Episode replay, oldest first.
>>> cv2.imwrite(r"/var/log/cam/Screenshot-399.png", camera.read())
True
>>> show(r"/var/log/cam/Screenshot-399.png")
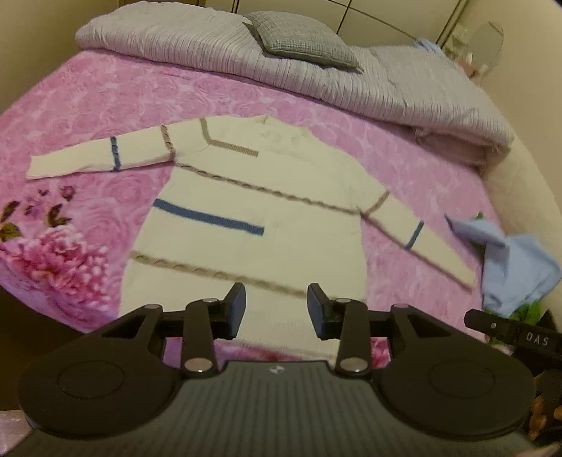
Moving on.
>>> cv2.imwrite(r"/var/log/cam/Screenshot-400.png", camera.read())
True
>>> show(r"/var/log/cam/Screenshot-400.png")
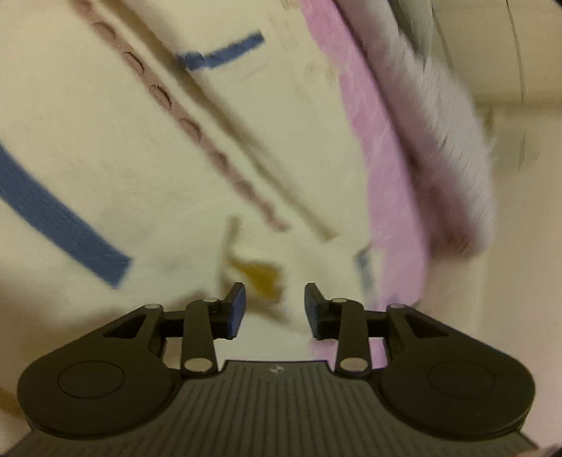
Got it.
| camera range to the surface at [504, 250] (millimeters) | 1000 |
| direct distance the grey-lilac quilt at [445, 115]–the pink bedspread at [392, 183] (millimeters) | 359 |
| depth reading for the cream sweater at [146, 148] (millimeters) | 143 |
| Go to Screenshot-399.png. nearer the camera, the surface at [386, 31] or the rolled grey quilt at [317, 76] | rolled grey quilt at [317, 76] |
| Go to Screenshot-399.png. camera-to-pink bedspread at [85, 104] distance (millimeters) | 597 |
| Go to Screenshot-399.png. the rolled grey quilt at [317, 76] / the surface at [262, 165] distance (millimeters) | 468 |
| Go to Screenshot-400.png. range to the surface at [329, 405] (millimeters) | 48 |
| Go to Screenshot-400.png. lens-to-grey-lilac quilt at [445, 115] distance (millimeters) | 659 |
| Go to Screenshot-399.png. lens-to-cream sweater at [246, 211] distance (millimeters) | 545 |
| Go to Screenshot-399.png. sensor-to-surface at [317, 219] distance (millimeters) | 587 |
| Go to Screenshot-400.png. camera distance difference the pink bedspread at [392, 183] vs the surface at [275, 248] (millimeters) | 340 |
